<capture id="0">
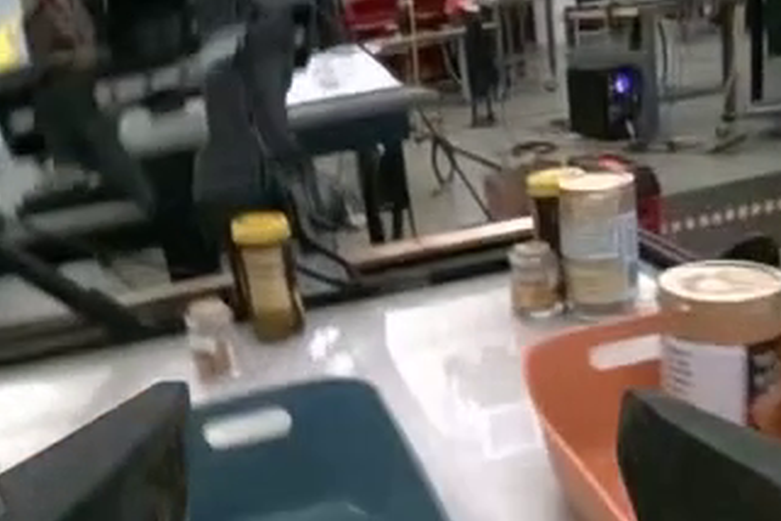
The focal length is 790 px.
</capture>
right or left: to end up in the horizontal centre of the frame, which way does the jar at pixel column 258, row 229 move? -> right
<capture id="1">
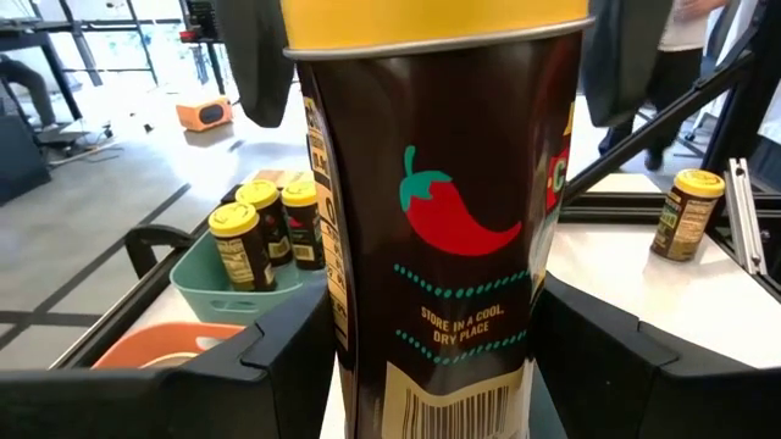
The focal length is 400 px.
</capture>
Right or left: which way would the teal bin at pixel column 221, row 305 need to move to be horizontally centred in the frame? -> right
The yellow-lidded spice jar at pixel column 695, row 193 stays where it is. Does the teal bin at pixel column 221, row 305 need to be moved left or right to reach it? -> right
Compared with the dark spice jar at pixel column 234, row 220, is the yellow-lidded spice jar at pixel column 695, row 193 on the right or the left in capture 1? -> right
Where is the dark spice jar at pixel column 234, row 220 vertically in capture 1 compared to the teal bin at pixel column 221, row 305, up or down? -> up
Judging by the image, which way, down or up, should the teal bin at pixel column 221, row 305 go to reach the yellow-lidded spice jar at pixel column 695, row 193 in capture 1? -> up
